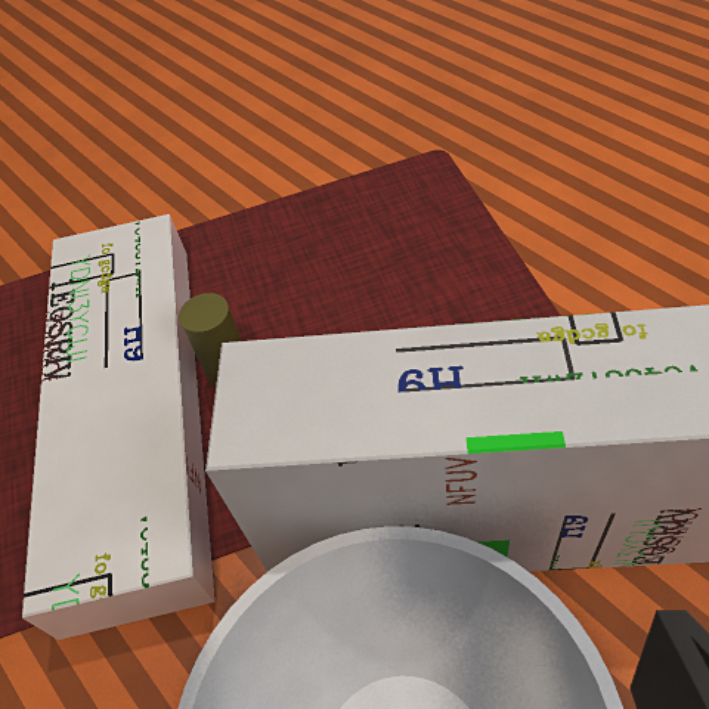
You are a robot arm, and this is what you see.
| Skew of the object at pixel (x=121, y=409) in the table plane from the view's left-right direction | 79° |
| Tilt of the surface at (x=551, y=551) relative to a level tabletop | 90° |
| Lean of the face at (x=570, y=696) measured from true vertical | 25° |
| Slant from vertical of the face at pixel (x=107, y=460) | 90° |
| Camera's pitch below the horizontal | 53° |
